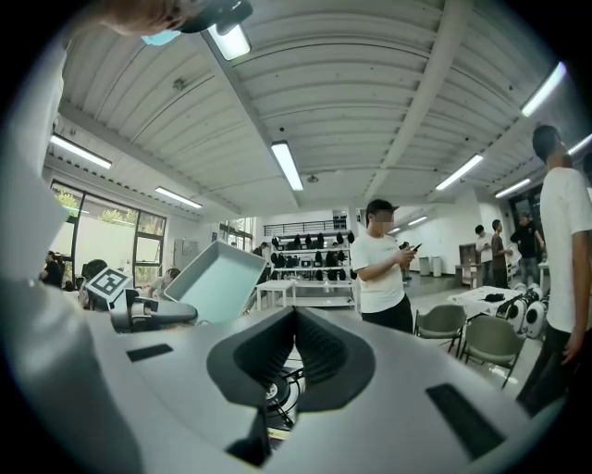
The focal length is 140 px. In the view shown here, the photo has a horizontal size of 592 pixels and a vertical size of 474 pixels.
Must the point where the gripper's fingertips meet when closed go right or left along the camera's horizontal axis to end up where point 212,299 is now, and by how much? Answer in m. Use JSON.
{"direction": "left", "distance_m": 0.159}

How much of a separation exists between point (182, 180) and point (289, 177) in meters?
2.28

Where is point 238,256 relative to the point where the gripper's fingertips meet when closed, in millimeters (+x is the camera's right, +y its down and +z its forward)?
(-141, -1, 228)

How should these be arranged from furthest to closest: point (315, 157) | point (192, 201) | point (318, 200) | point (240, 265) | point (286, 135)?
point (318, 200) > point (192, 201) > point (315, 157) > point (286, 135) > point (240, 265)

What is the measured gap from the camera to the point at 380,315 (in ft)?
2.91

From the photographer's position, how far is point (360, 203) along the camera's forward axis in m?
3.70

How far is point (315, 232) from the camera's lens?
3479 millimetres

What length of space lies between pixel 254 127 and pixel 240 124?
0.35 metres

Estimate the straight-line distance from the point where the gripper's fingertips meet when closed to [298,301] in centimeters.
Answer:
371.7

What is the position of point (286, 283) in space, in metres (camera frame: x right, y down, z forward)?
(-0.228, 1.013, 2.879)

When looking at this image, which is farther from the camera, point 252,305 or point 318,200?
point 318,200

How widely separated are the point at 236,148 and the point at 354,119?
1.77 metres

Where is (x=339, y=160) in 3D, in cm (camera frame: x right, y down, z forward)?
(78.1, -137.8, 229.6)

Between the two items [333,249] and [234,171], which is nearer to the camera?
[234,171]

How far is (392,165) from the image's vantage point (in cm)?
206.1

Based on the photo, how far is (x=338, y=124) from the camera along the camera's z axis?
153.8 cm

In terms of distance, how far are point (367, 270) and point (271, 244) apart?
2993mm

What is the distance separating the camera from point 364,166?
7.763 feet

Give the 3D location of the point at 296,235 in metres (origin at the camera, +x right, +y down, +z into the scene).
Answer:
(-0.013, -0.017, 3.497)

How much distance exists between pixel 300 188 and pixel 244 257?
2.44 m

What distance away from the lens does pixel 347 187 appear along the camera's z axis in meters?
3.26

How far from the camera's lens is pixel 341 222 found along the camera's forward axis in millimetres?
4113

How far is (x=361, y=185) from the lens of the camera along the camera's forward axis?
10.281 ft

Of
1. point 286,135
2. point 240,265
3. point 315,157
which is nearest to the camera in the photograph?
point 240,265

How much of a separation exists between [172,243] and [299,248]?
381.7 cm

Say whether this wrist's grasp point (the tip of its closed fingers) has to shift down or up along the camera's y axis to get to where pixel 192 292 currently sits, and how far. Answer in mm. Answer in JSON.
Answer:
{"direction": "down", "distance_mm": 60}

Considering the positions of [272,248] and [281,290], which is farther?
[272,248]
